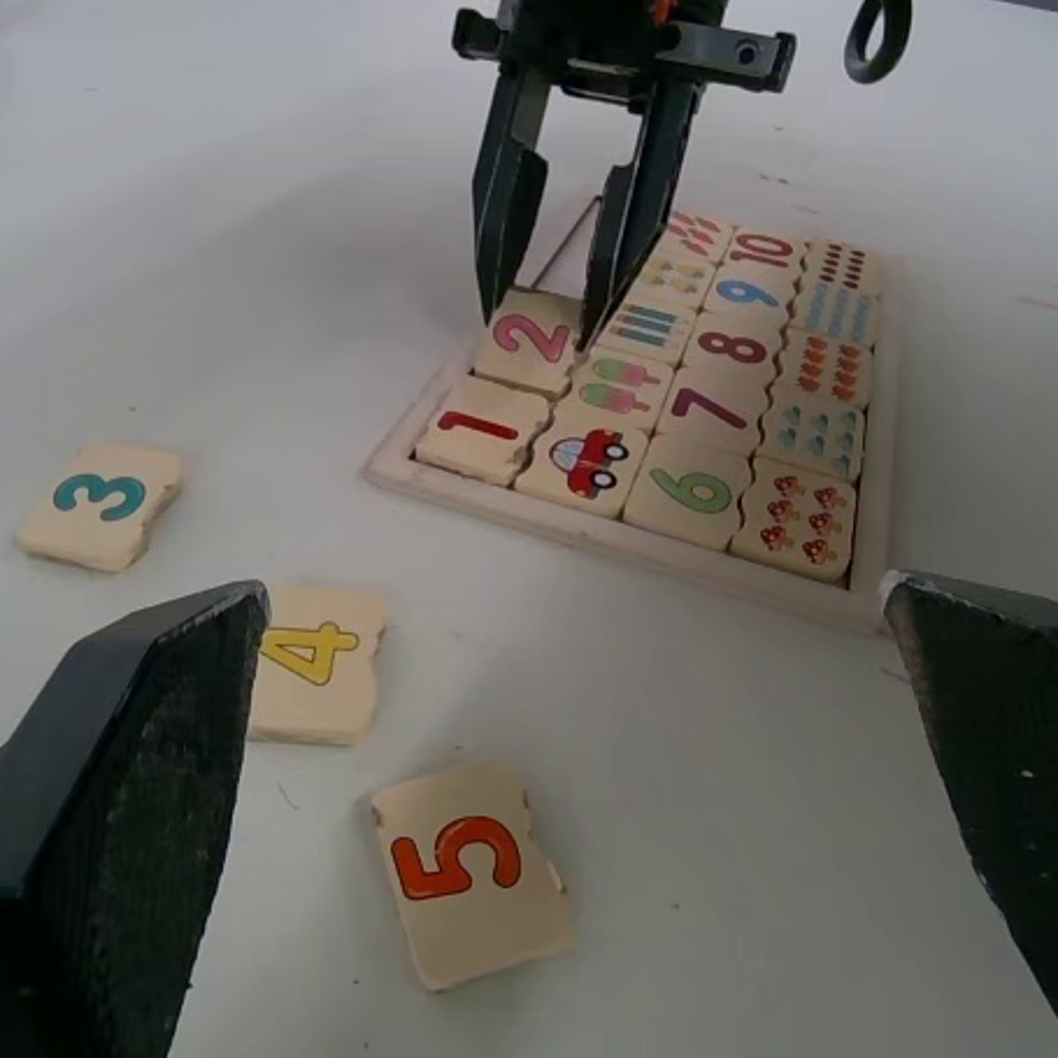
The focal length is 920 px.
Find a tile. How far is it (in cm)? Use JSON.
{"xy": [480, 896], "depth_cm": 15.1}
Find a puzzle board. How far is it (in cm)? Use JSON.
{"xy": [682, 275], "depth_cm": 32.1}
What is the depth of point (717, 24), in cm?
24.3
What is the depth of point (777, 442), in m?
0.254
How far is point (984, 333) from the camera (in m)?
0.317
